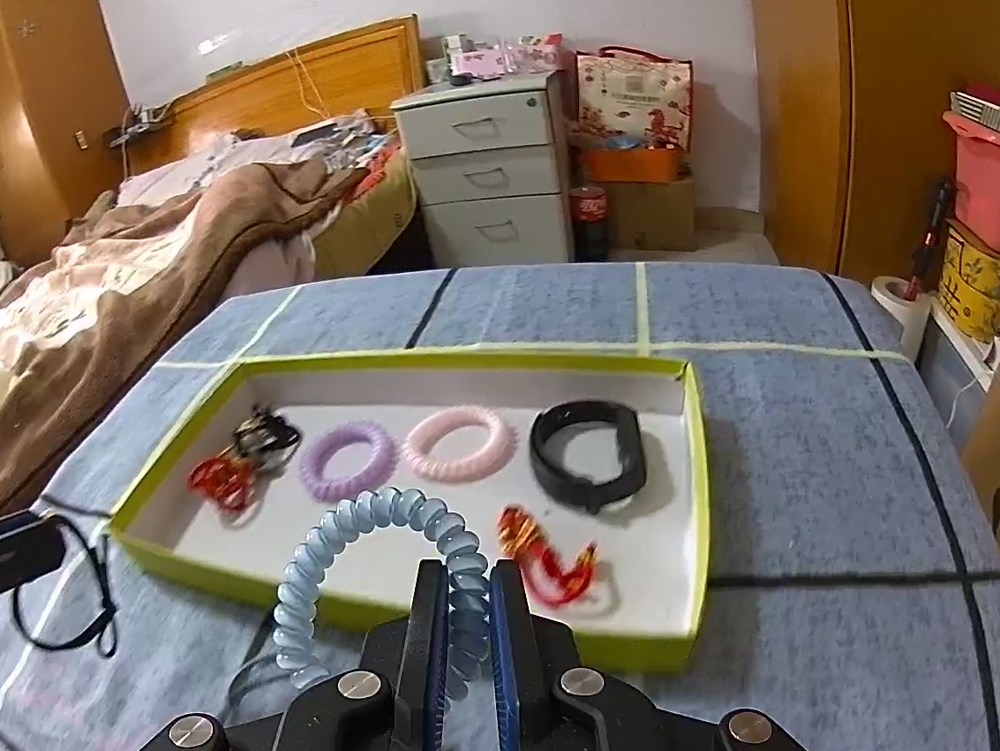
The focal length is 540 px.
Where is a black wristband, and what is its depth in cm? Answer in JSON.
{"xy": [567, 488], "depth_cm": 23.1}
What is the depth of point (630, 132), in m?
1.34
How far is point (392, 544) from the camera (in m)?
0.24
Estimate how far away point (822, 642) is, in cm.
16.3
